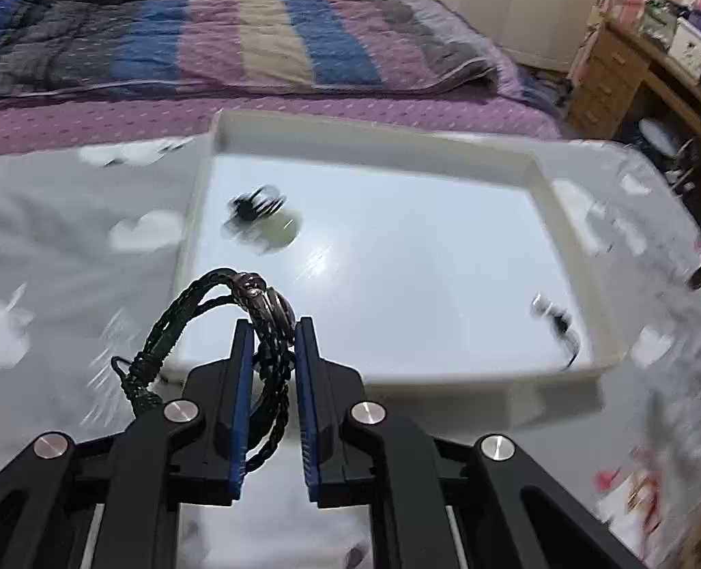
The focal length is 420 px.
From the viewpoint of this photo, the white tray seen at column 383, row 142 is 37.9 centimetres away.
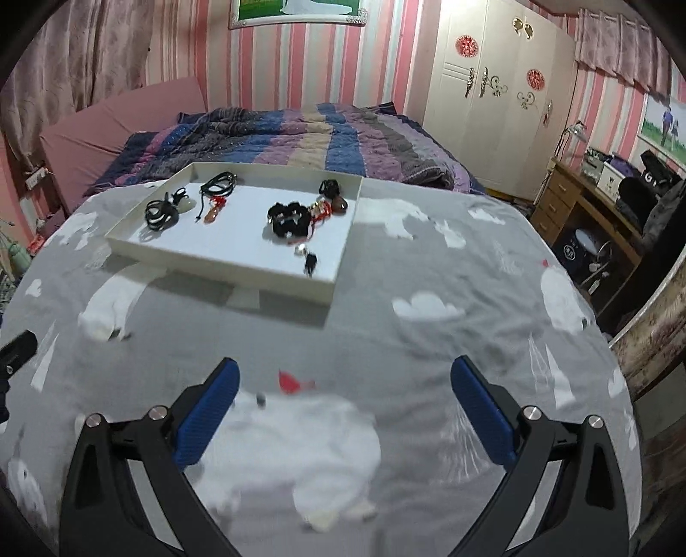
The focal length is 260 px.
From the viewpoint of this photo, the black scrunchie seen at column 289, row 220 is 32.0 centimetres away.
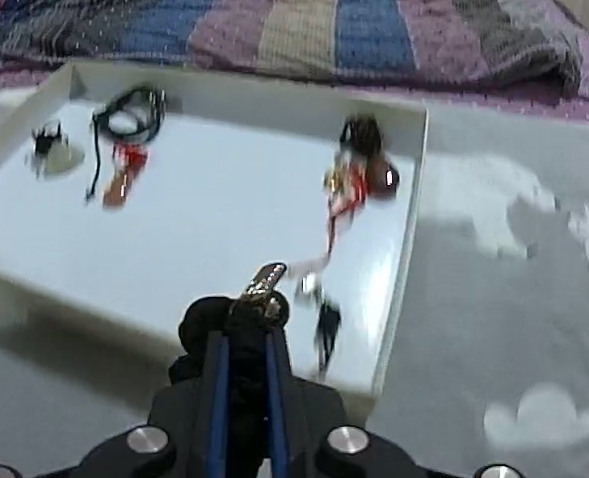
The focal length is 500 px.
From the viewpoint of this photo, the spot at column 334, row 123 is 38.6 centimetres away.
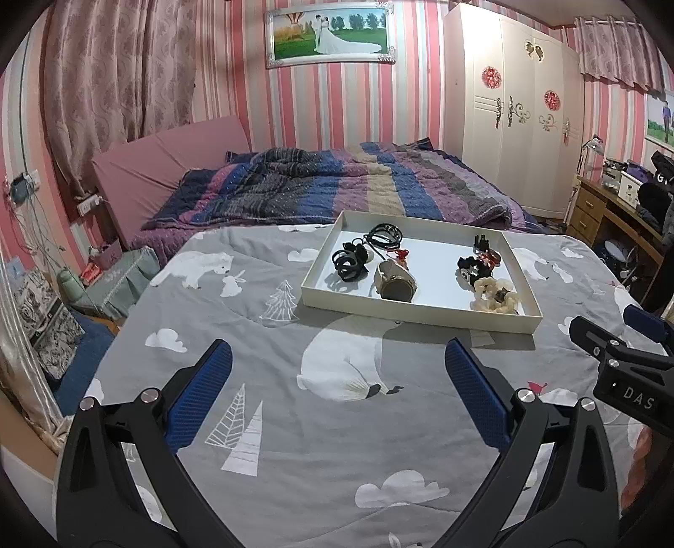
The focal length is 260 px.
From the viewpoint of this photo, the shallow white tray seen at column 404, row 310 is 30.9 centimetres away.
